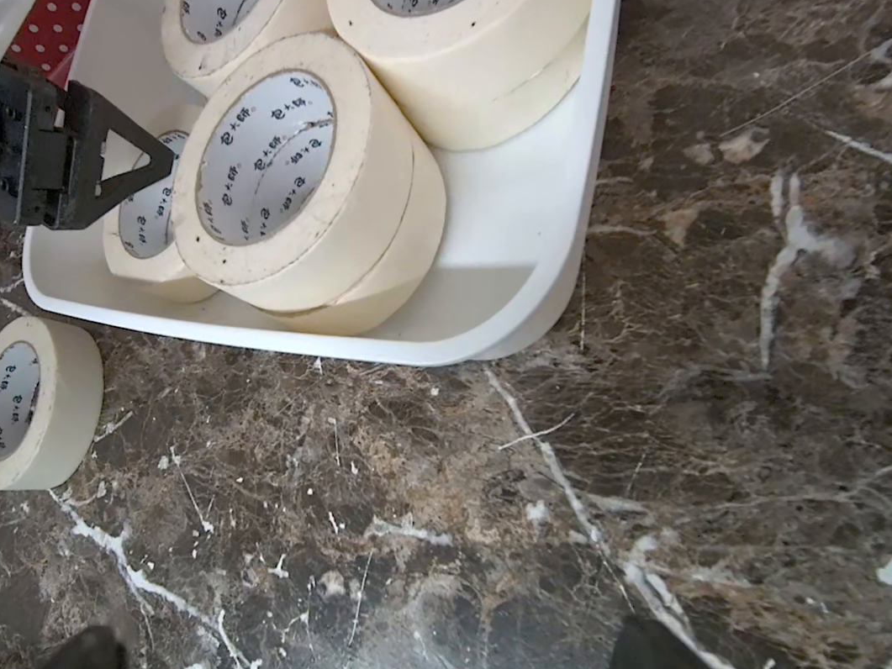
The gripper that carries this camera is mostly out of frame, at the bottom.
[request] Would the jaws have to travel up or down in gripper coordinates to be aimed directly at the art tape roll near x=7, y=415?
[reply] You'd move down.
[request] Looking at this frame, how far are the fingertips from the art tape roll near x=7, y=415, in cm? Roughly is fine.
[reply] Looks like 45 cm.
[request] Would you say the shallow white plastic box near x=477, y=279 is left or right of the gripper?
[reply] The shallow white plastic box near x=477, y=279? right.
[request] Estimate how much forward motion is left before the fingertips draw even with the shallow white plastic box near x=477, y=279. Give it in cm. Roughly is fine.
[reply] I'd say 19 cm.
